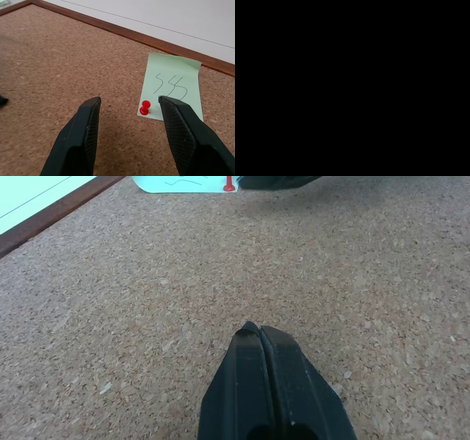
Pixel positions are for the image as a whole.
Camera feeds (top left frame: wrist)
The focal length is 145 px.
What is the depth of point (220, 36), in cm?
21.6
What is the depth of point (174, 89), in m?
0.13
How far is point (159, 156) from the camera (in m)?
0.10
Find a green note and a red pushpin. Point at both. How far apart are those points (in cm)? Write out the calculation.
Green note: pixel (172, 86), depth ≈ 13.5 cm
Red pushpin: pixel (145, 107), depth ≈ 10.9 cm
Gap in the image plane ≈ 3.5 cm
Depth gap = 13.5 - 10.9 = 2.6 cm
Total distance = √(gap in the image plane² + depth gap²) = √(3.5² + 2.6²) = 4.4 cm
